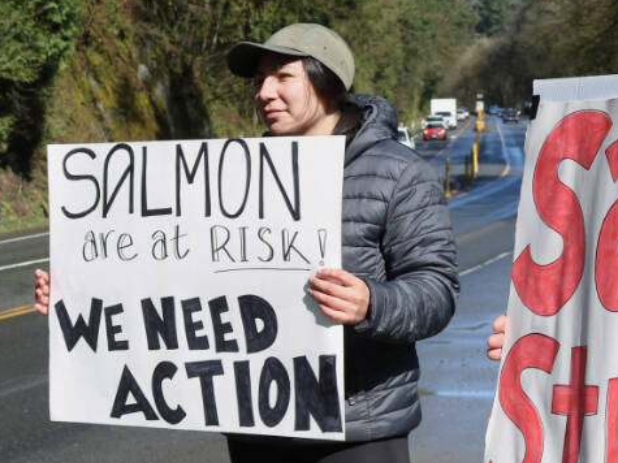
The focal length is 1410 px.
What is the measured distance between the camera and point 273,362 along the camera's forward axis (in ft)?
11.2

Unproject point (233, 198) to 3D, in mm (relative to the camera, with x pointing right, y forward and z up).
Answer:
(-185, 3530, 83)

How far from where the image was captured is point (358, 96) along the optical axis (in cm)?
379

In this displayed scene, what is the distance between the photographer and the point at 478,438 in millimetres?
8275

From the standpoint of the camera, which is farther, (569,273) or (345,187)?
(345,187)

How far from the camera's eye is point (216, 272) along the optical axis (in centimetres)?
353

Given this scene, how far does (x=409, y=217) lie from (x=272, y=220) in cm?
36

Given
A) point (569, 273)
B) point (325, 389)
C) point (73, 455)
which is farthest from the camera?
point (73, 455)

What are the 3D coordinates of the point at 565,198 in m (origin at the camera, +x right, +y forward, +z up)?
(0.46, 2.51, 0.06)

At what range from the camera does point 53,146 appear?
386 centimetres

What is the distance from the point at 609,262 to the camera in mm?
2424

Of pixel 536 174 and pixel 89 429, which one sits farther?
pixel 89 429

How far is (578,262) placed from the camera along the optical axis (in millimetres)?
2467

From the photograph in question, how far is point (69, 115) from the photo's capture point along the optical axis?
36.1 metres

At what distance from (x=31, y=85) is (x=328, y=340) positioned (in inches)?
1175

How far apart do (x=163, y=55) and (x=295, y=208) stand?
141ft

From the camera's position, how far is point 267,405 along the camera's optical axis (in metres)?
3.41

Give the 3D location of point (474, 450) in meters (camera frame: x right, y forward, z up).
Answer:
(0.94, 8.03, -1.25)

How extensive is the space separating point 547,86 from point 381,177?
106cm

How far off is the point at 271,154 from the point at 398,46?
7195cm

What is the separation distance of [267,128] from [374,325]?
2.19 ft

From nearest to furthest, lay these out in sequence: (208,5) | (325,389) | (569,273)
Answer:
(569,273), (325,389), (208,5)

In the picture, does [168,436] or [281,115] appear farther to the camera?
[168,436]
